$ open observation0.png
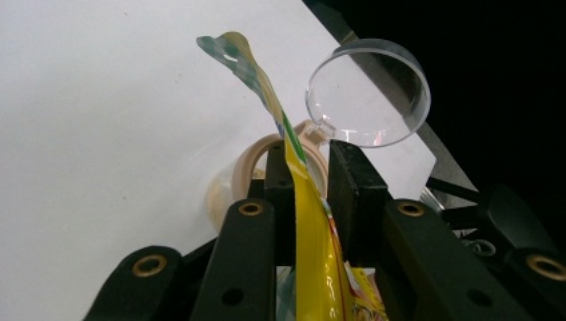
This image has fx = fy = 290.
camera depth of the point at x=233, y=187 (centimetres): 20.2
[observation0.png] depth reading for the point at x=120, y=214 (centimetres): 23.4
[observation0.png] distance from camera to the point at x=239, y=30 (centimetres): 34.2
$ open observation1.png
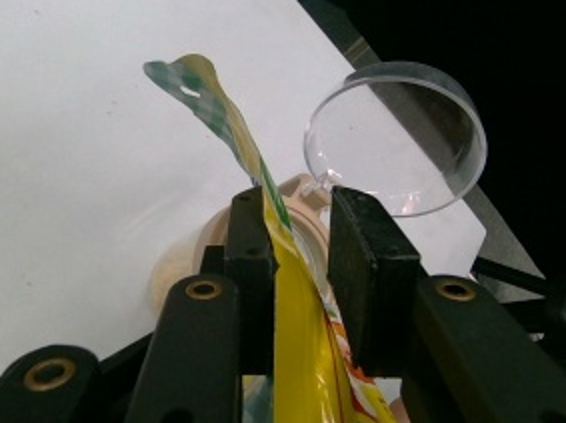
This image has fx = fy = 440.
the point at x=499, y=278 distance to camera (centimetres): 139.0
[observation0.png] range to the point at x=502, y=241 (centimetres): 37.7
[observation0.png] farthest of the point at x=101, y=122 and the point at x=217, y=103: point at x=217, y=103
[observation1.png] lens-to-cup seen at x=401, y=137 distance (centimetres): 21.2
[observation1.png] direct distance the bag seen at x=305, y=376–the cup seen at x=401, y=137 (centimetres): 16.0
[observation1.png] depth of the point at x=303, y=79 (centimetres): 39.6
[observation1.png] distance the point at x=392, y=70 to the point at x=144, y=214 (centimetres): 17.8
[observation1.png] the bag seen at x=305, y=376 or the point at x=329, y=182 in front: bag seen at x=305, y=376
